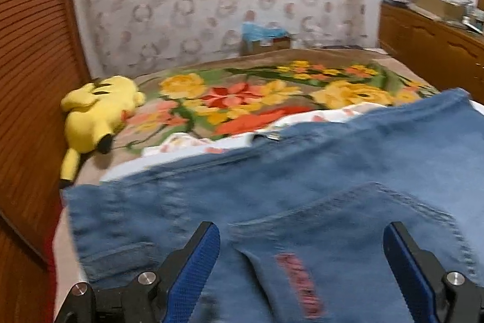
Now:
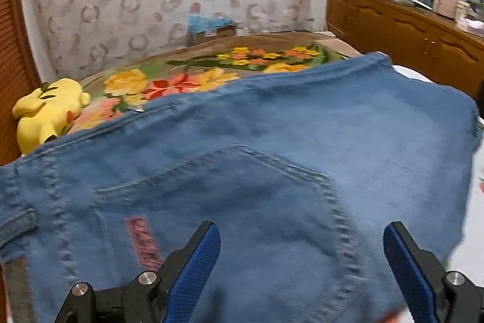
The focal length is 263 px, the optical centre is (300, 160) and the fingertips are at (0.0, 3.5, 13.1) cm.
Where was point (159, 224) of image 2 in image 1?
[307, 259]
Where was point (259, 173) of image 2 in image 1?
[396, 210]
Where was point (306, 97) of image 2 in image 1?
[413, 133]
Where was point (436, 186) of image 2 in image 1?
out of view
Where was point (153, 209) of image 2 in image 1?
[299, 243]
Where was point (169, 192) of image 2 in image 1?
[316, 227]
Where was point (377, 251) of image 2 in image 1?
out of view
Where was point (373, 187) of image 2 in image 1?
[482, 225]
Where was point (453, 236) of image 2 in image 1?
out of view
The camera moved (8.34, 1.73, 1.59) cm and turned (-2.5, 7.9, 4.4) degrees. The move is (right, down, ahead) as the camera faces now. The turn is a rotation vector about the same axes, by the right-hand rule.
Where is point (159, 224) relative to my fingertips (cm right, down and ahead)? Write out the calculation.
Same point in image 1: (307, 259)
Lens distortion: too large to triangulate
Depth by eye ≈ 14.8 cm
Right of the camera ≈ -9.0 cm
Down from the camera ≈ 4.1 cm
Offset = (right, down, depth) - fingertips = (-9.0, 4.1, 14.8) - (0.0, 3.5, 13.1) = (-9.0, 0.6, 1.7) cm
Between the fingers? no
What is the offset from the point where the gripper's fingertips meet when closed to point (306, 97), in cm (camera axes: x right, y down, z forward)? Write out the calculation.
Same point in image 1: (413, 133)
Lens distortion: too large to triangulate
Depth by eye ≈ 27.2 cm
Right of the camera = (x - centre x) * depth / focal length = (306 - 300) * 27.2 / 263 = 0.6 cm
Down from the camera = (y - centre y) * depth / focal length = (97 - 160) * 27.2 / 263 = -6.5 cm
Offset = (right, down, depth) - fingertips = (0.6, -6.5, 27.2) - (0.0, 3.5, 13.1) = (0.6, -10.0, 14.1) cm
Between the fingers? no
